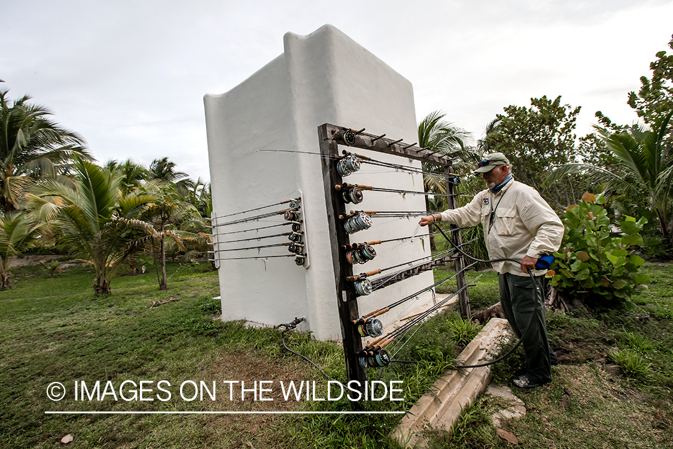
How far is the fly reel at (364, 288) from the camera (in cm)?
259.8
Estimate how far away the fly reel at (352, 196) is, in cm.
268.2
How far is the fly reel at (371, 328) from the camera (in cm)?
258.8
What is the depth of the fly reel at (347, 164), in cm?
265.2
